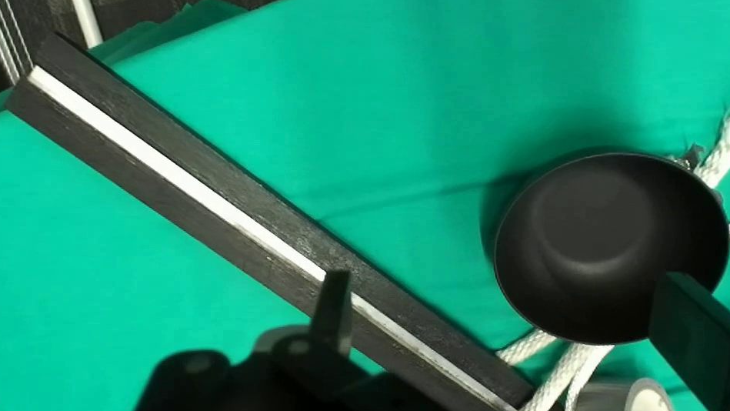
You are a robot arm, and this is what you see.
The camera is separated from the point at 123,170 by 468 millimetres.
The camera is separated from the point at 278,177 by 476 millimetres.
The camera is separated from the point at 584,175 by 470 millimetres.
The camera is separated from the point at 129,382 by 519 millimetres.
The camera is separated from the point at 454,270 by 502 millimetres.
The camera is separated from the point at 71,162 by 470 millimetres.
